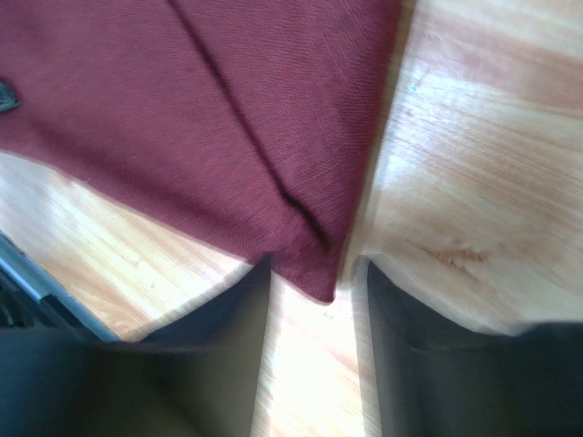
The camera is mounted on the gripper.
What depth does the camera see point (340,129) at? 13.9 centimeters
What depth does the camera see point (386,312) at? 8.9 centimeters
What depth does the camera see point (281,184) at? 16.0 centimeters
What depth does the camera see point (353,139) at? 13.8 centimeters
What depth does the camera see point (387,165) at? 14.0 centimeters
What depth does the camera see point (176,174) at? 19.3 centimeters
